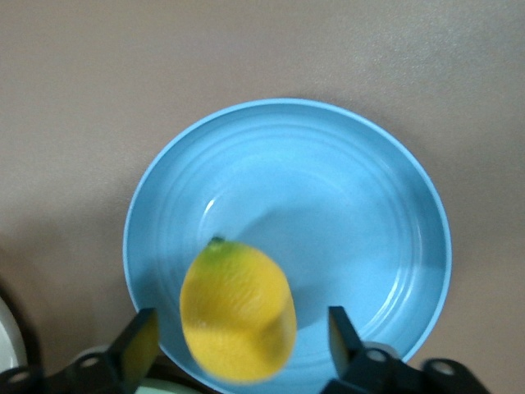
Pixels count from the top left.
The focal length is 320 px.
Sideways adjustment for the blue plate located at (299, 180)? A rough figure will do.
0.03 meters right.

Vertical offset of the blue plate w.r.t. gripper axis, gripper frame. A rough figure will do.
0.07 meters up.

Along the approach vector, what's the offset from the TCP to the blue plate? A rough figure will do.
0.05 meters.

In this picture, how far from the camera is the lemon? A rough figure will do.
0.16 meters.

